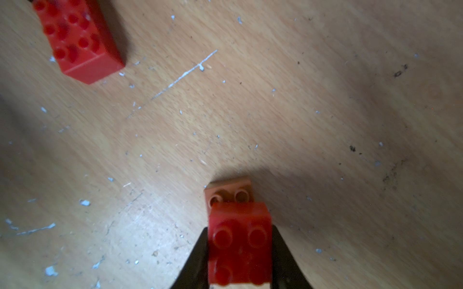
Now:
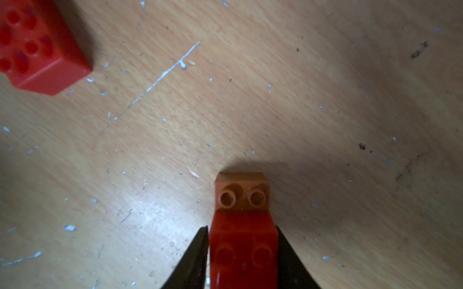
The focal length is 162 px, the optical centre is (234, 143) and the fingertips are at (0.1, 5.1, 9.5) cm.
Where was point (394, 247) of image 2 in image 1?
[382, 245]
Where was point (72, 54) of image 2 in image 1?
[112, 51]
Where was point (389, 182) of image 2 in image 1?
[377, 183]
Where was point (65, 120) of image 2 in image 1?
[95, 106]
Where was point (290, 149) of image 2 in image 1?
[289, 146]
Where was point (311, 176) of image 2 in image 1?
[307, 171]
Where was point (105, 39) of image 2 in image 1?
[139, 42]
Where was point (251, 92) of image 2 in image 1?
[257, 94]
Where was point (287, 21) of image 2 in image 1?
[290, 40]
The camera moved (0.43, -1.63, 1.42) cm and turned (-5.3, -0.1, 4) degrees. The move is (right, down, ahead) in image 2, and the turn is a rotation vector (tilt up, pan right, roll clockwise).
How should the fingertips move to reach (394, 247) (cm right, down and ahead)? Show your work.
In image 1: (382, 245)
Lens distortion: small
With the camera's turn undone = (382, 245) rotated by (5.3, 0.1, -4) degrees = (381, 215)
Shift in y = 215 - 247 = -32 px
Pixels from centre = 215 - 143 = 72 px
Depth = (focal length * move down - pixels from centre * move ahead) / shift = (162 * (-1.63) - 72 * 1.42) / (-32) = (-264.06 - 102.24) / (-32) = -366.3 / (-32) = 11.4 cm
Right of the camera: about 11.3 cm
Down from the camera: about 6.9 cm
From the fingertips = (right, down, depth) - fingertips = (11.3, 6.9, 11.4) - (0.1, 5.1, 9.5) = (11.2, 1.8, 1.9) cm
Between the fingers? no
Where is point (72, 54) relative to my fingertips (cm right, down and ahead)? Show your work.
In image 1: (112, 51)
Lens distortion: small
With the camera's turn undone = (112, 51) rotated by (5.3, 0.1, -4) degrees = (98, 40)
Shift in x = 98 - 72 = 26 px
Pixels from centre = 98 - 234 = -136 px
Depth = (focal length * move right - pixels from centre * move ahead) / shift = (162 * 0.43 - (-136) * 1.42) / 26 = (69.66 - (-193.12)) / 26 = 262.78 / 26 = 10.1 cm
Right of the camera: about -10.1 cm
Down from the camera: about -5.1 cm
From the fingertips = (right, down, depth) - fingertips = (-10.1, -5.1, 10.1) - (0.1, 5.1, 9.5) = (-10.2, -10.2, 0.6) cm
Between the fingers? no
